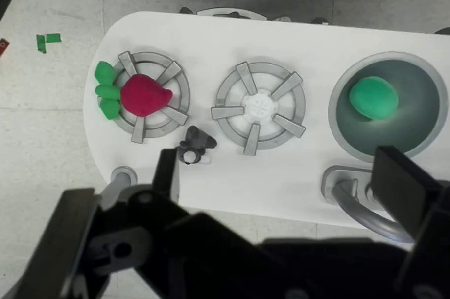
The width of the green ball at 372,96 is 2.8 in.
